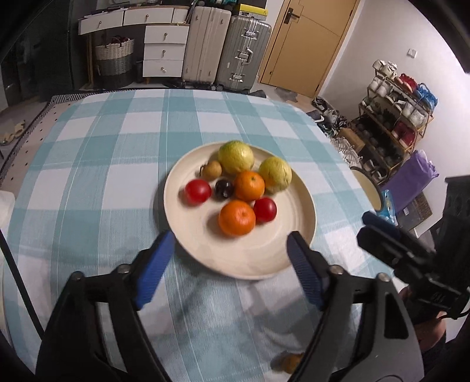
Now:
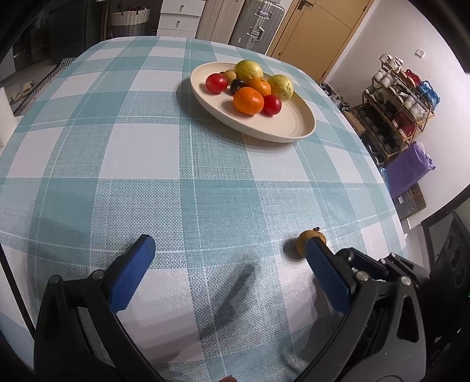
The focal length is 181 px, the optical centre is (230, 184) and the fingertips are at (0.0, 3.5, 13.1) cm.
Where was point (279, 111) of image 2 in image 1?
[274, 218]
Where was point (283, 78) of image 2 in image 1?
[278, 168]
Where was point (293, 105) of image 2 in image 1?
[291, 188]
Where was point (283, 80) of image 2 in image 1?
[278, 170]
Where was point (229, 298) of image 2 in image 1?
out of view
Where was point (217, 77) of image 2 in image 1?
[197, 185]
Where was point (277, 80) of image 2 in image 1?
[272, 171]
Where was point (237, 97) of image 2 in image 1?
[223, 217]
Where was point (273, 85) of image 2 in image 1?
[266, 178]
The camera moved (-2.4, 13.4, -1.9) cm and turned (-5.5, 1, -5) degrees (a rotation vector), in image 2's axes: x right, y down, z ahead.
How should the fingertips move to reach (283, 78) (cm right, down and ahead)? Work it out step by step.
In image 1: (278, 168)
Lens distortion: too large to triangulate
Depth ~ 25.4 cm
Right of the camera ~ 8.7 cm
Down from the camera ~ -17.6 cm
Offset = (right, down, depth) - fingertips = (8.7, -17.6, 25.4) - (0.0, 3.5, 13.1) = (8.7, -21.1, 12.3) cm
Is that point where the fingertips would close? no
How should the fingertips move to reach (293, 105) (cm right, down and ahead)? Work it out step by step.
In image 1: (291, 188)
Lens distortion: too large to triangulate
Depth ~ 29.4 cm
Right of the camera ~ 11.5 cm
Down from the camera ~ -14.4 cm
Offset = (right, down, depth) - fingertips = (11.5, -14.4, 29.4) - (0.0, 3.5, 13.1) = (11.5, -17.9, 16.3) cm
Is that point where the fingertips would close? no
